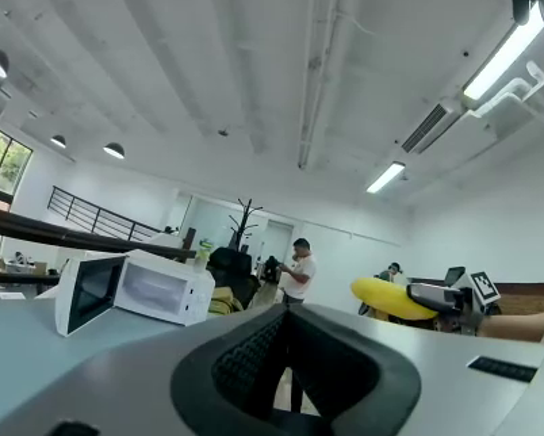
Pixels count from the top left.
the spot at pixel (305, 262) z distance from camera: 2.46 meters
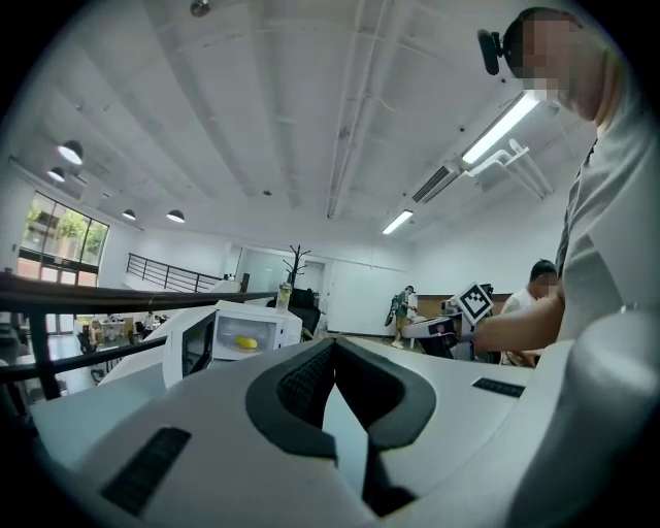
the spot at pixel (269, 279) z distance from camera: 5.13 meters
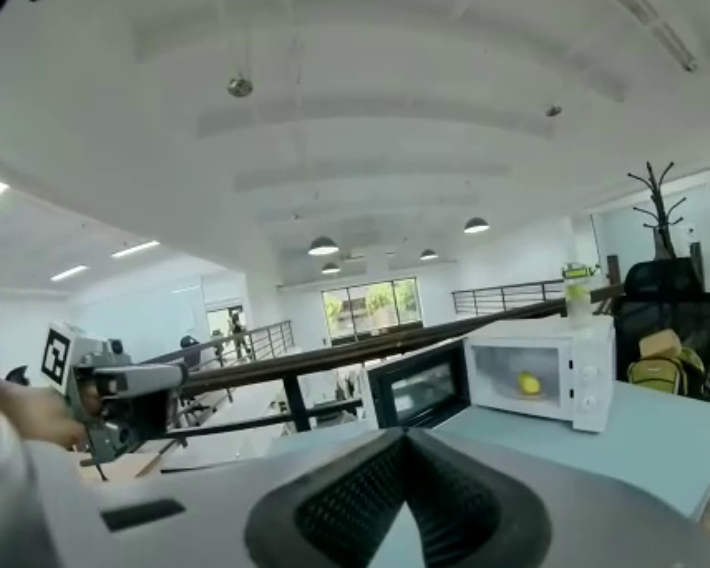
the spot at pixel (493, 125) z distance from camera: 3.14 meters
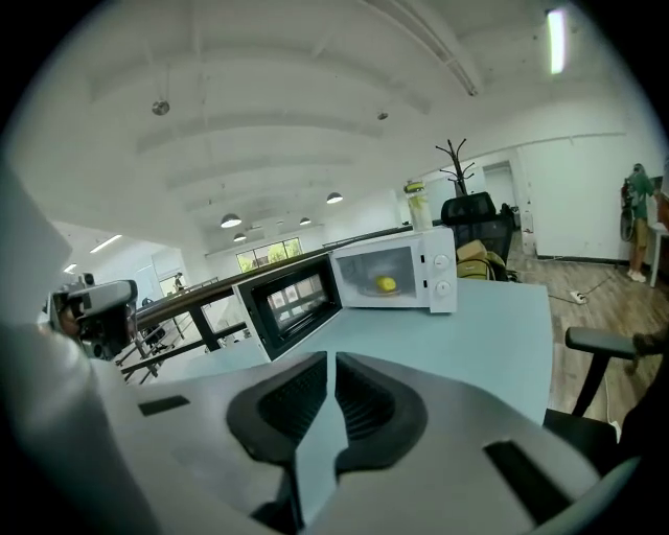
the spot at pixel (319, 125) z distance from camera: 2.65 meters
